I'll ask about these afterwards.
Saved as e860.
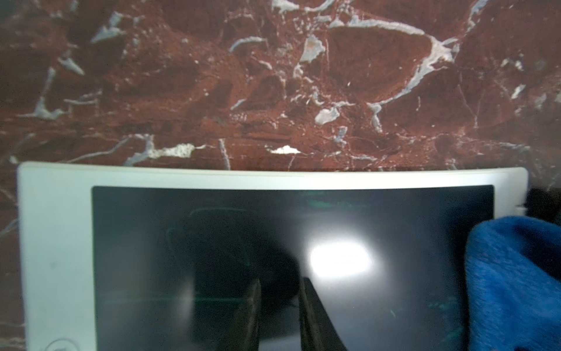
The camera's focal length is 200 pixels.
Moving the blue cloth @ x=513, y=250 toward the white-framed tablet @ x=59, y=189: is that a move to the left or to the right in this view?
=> left
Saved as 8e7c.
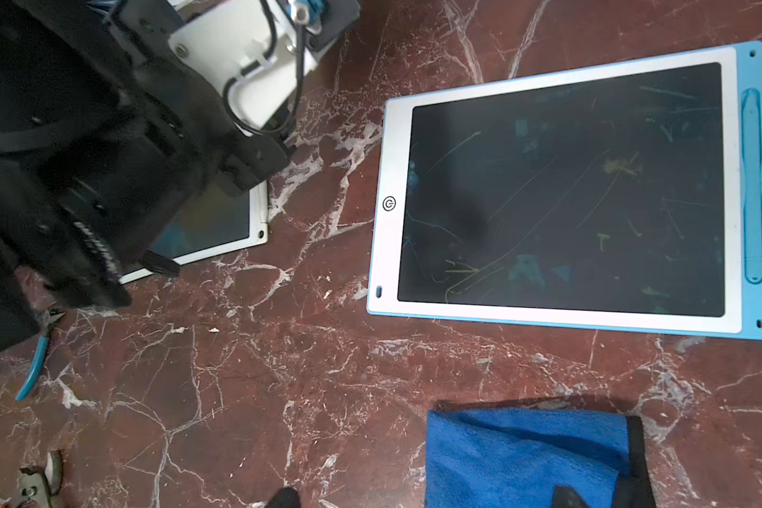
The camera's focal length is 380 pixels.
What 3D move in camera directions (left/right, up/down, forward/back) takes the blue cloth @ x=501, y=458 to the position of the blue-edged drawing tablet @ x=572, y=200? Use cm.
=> 5.9 to the right / 17.3 up / 2.4 forward
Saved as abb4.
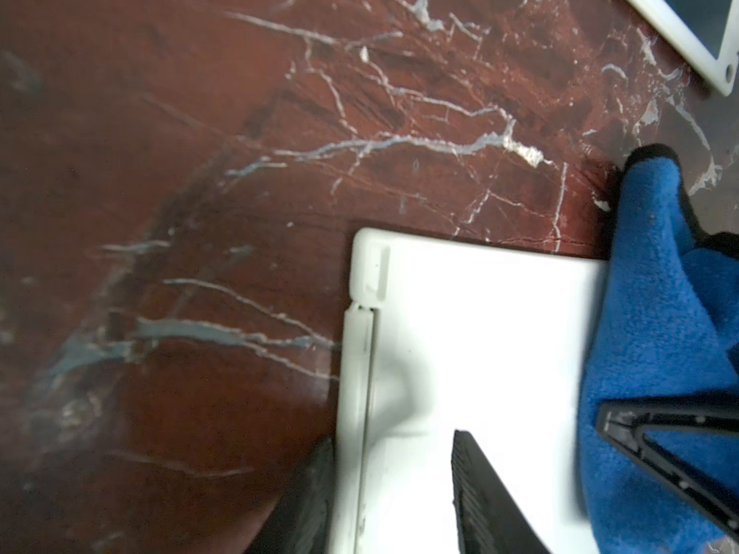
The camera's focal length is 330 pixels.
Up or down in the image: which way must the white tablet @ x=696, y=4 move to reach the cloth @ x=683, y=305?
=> down
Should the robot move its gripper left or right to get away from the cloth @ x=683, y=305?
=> left
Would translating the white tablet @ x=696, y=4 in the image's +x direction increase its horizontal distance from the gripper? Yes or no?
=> yes
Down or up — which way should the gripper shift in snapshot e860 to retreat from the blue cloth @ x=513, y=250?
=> down
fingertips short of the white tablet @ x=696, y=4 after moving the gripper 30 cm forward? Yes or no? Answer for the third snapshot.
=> no
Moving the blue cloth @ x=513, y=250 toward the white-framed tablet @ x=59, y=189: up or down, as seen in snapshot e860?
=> up
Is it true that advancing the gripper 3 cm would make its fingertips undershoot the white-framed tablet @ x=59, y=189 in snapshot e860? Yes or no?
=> no
